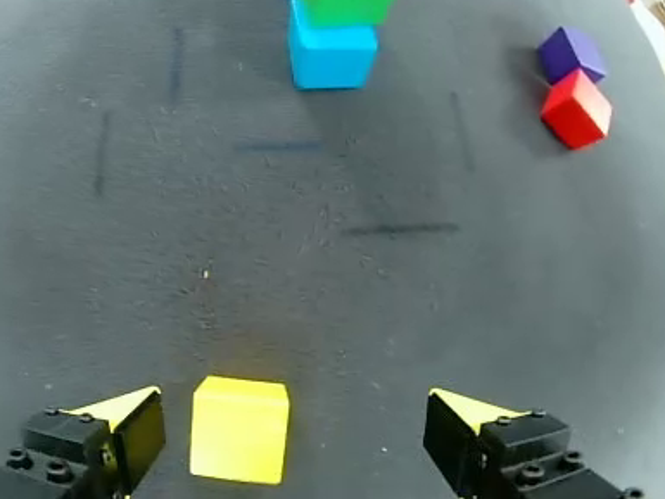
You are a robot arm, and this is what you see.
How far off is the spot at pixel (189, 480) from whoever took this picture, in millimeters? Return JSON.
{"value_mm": 121}

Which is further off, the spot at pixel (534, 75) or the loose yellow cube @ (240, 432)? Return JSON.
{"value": "spot at pixel (534, 75)"}

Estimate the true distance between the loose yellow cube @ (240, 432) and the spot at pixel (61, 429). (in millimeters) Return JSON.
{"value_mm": 58}

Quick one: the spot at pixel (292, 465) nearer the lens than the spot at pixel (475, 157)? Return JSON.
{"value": true}

